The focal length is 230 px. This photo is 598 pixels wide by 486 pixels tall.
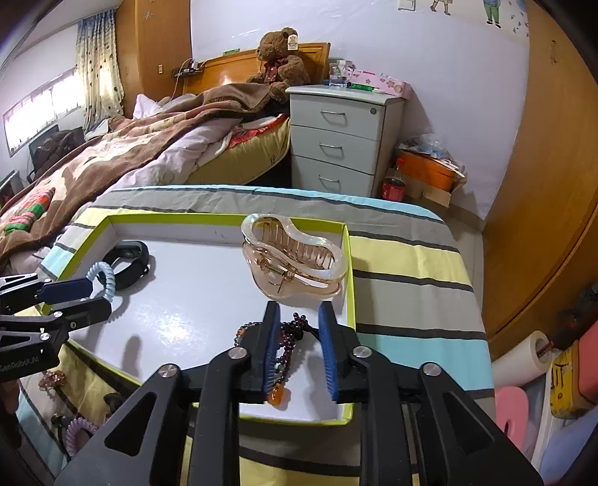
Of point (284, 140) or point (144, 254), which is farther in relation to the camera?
point (284, 140)

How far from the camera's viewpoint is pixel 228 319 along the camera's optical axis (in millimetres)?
160

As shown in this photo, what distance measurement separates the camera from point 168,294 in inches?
6.79

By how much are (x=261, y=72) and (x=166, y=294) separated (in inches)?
48.21

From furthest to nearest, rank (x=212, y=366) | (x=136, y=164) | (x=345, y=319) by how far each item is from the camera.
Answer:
(x=136, y=164) > (x=345, y=319) > (x=212, y=366)

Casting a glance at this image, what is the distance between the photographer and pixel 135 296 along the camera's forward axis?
167mm

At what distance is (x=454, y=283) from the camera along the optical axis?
0.593 feet

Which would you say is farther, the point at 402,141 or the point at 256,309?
the point at 402,141

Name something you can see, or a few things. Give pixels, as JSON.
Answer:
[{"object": "black fitness band", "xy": [127, 254]}, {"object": "light blue spiral hair tie", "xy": [103, 279]}, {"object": "dark beaded bracelet", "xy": [290, 348]}, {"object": "purple spiral tie", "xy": [77, 430]}]

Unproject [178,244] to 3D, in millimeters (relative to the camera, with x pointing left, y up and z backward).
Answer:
(122, 7, -215)

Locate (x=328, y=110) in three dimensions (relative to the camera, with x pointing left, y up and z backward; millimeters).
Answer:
(-115, 527, -740)

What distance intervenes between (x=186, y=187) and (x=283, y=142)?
0.716 m

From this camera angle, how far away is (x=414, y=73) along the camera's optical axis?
2.532ft

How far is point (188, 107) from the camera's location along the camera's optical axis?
976mm

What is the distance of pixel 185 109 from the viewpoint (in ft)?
3.215

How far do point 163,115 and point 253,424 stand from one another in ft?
4.649

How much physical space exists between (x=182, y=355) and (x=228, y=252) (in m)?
0.103

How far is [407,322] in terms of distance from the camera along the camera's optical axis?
157 mm
